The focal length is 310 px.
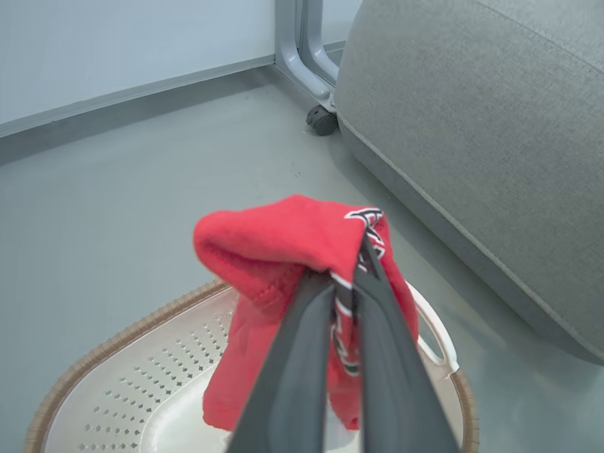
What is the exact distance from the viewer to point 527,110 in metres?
0.256

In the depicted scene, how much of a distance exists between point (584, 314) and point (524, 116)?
0.212m

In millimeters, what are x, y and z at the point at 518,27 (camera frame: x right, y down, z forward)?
(200, -186, 256)

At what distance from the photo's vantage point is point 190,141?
1.873 ft

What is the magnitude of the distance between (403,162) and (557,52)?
0.645 feet

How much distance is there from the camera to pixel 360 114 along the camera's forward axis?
0.434 meters

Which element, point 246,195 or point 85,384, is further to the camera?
point 246,195

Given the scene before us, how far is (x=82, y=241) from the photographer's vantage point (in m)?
0.443

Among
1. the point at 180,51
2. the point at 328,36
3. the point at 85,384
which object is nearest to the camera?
the point at 85,384

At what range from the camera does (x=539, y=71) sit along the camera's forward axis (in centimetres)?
24.6

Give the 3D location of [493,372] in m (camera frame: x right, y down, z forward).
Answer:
(0.254, 0.195, 0.386)

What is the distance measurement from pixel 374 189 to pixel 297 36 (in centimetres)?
35.2

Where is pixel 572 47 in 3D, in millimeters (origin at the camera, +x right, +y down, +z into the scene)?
(235, -157, 233)

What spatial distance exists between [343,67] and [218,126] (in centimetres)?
27.7

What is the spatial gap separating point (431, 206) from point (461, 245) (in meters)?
0.066

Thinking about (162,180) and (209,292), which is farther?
(162,180)

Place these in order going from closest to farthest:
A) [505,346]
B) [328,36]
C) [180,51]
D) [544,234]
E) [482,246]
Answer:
[544,234]
[482,246]
[505,346]
[180,51]
[328,36]

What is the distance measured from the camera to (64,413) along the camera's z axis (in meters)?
0.218

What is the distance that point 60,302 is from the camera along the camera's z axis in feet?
1.300

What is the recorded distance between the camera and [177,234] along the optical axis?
18.21 inches

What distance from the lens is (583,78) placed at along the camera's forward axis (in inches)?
8.92

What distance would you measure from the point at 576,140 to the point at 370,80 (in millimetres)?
243

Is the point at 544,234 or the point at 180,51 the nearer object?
the point at 544,234
